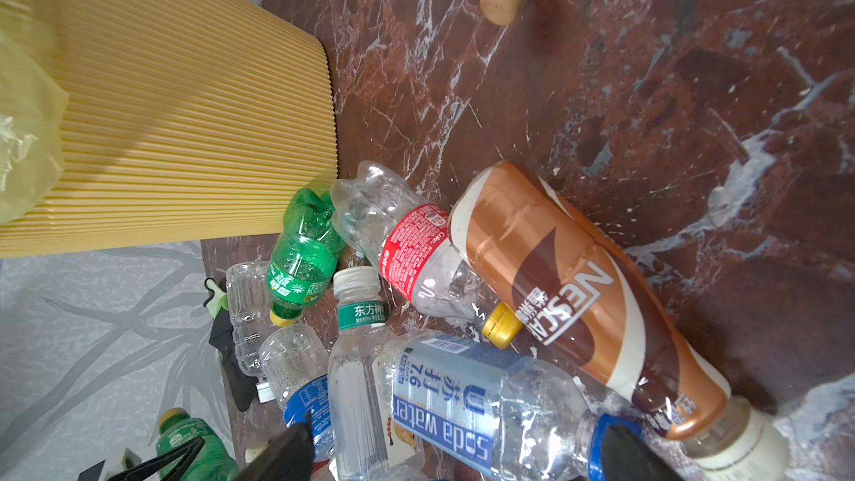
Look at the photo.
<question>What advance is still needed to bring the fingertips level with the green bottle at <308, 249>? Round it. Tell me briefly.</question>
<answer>Close to 21 centimetres.</answer>
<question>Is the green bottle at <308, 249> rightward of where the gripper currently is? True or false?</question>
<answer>False.</answer>
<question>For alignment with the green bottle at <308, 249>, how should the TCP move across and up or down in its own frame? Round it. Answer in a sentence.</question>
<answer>Go 13 centimetres left and 5 centimetres down.</answer>
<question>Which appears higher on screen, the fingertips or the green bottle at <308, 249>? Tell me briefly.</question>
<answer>The green bottle at <308, 249> is higher in the shot.</answer>
